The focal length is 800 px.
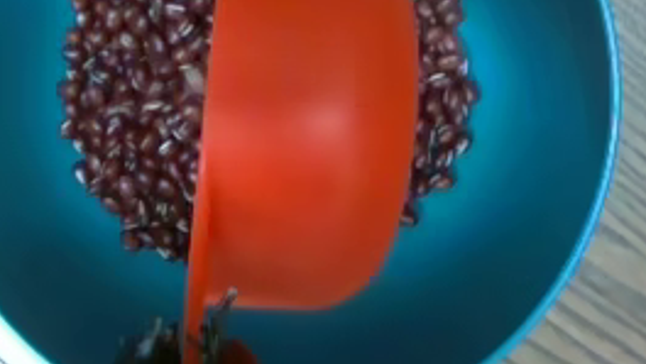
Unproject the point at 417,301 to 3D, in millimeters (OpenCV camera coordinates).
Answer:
(25, 32, 228)

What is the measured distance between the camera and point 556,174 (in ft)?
0.666

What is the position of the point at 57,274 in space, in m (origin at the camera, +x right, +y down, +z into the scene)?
(-0.074, 0.026, 0.218)

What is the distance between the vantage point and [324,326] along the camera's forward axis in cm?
23.7

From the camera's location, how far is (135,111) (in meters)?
0.234

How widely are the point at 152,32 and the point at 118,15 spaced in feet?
0.043

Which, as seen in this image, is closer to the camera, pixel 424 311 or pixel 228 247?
pixel 228 247

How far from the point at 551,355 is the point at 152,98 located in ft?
0.540

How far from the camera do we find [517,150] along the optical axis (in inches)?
8.91

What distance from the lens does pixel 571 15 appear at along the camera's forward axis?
190 mm

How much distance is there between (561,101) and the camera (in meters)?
0.203

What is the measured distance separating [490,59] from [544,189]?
4.7 centimetres

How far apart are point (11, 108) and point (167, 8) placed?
0.179 feet

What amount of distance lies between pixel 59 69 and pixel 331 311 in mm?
110

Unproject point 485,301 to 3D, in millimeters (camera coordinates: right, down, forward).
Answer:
(39, 29, 207)

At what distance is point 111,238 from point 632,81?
0.182m

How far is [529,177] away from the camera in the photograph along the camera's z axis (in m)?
0.215

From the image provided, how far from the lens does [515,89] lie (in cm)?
22.9

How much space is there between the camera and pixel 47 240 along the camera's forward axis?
0.731 feet
